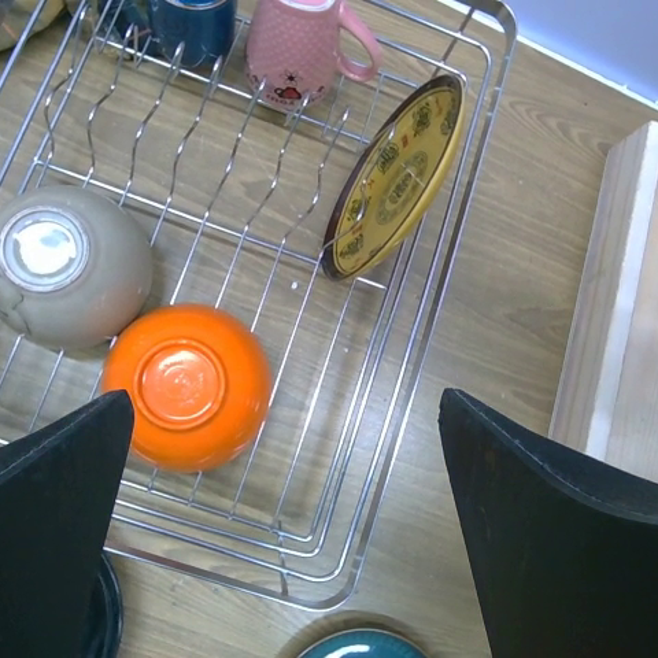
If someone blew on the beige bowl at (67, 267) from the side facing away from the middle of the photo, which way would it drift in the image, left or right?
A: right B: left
A
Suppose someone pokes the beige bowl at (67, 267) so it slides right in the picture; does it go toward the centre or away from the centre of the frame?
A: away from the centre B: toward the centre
B
